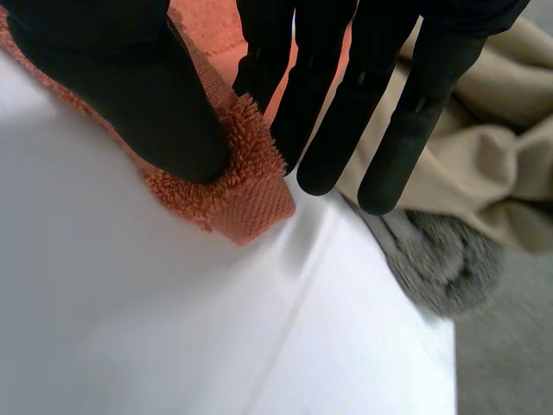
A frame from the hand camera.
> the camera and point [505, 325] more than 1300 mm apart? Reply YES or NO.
NO.
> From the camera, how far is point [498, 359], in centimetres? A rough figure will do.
About 79 cm.
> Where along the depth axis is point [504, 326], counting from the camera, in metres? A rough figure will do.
About 0.74 m.
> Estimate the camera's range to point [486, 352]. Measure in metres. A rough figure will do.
About 0.80 m.
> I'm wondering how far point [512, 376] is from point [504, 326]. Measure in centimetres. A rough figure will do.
About 17 cm.
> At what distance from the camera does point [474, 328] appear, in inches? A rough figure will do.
About 31 in.
